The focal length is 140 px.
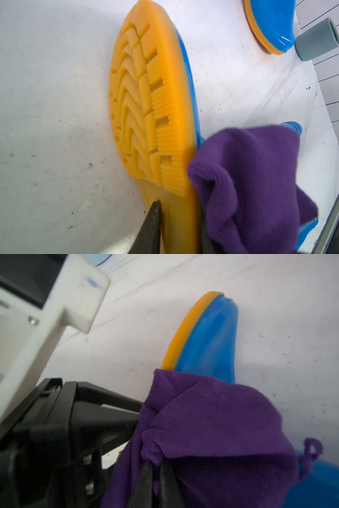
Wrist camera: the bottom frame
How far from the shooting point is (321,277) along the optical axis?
0.606 ft

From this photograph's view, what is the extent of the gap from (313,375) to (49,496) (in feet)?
0.731

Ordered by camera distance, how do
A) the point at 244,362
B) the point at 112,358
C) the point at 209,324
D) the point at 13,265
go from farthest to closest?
the point at 112,358 → the point at 244,362 → the point at 209,324 → the point at 13,265

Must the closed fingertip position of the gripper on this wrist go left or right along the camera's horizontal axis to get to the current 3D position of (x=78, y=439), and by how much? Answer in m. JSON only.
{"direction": "left", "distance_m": 0.038}

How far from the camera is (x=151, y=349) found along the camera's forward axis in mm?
233

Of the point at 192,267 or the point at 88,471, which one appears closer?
the point at 88,471

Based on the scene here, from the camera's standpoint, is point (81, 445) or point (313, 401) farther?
point (313, 401)

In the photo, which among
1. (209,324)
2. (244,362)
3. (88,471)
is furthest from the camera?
(244,362)

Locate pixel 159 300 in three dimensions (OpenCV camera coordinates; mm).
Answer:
(-21, -141, 265)

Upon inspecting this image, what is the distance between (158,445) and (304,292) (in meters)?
0.238

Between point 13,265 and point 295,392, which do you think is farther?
point 295,392

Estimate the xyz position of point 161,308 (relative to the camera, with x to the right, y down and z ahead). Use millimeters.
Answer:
(-16, -121, 255)

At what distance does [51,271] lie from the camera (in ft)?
0.200

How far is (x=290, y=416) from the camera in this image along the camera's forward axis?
0.150 meters

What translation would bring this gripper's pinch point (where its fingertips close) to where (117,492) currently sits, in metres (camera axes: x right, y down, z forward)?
(-0.022, 0.009, -0.016)

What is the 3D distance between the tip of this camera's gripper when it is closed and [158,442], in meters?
0.024

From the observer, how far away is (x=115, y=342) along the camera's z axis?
26.7 centimetres

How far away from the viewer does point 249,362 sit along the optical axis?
17.7 cm

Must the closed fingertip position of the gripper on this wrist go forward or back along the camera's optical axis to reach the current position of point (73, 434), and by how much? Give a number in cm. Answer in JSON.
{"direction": "back", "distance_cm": 2.9}

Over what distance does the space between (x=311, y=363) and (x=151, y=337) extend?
0.658 feet

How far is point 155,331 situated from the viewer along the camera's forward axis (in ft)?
0.797

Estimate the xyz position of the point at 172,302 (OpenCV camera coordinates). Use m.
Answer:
(0.005, -0.129, 0.252)

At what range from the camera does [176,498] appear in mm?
61

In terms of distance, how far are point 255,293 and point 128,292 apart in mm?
241

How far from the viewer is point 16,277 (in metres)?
0.055

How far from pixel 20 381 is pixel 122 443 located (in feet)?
0.318
